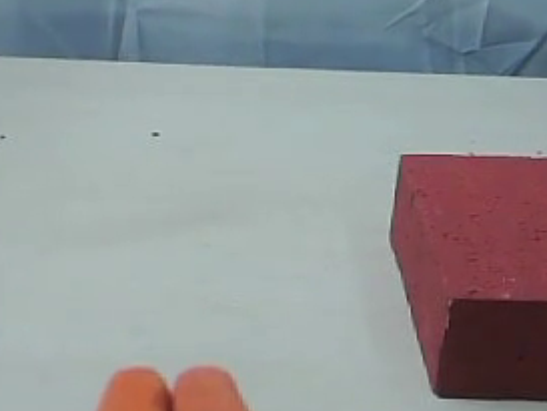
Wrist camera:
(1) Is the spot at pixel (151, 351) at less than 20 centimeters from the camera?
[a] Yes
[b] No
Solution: [b]
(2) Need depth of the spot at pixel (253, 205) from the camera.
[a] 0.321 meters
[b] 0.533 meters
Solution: [b]
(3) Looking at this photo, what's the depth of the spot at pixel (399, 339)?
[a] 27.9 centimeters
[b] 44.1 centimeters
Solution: [b]
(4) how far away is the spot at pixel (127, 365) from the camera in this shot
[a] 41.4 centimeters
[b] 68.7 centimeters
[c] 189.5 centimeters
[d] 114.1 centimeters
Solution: [a]
